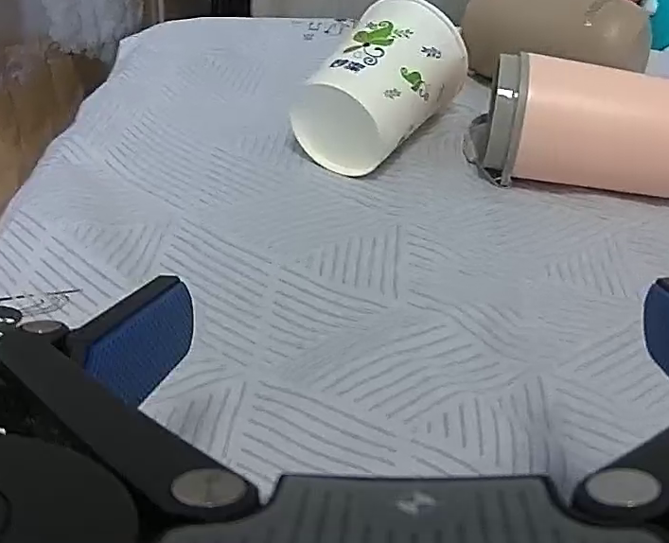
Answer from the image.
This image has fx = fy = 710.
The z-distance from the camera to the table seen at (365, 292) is 27.2 centimetres.
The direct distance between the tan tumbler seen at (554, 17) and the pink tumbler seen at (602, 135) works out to 10.5 centimetres.
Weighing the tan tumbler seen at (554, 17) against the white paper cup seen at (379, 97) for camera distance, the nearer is the white paper cup.
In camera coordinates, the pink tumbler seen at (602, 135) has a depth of 30.5 centimetres.
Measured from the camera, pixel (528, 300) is 27.1 centimetres away.
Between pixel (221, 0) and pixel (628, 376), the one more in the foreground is pixel (628, 376).
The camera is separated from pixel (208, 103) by 38.9 centimetres.
